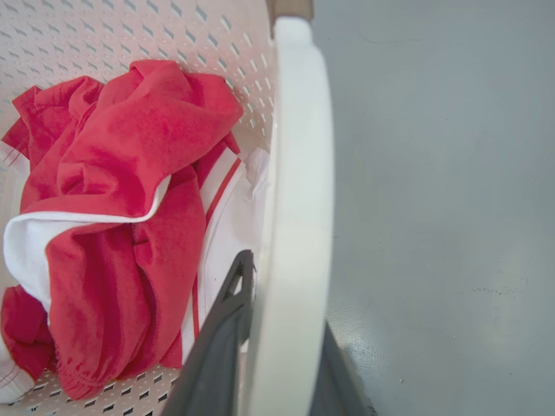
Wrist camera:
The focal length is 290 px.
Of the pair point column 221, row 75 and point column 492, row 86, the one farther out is point column 492, row 86.
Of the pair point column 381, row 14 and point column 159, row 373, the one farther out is point column 381, row 14.
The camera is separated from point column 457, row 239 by 0.18 metres.
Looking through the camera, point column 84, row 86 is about 0.18 metres away.
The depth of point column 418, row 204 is 0.18 metres.
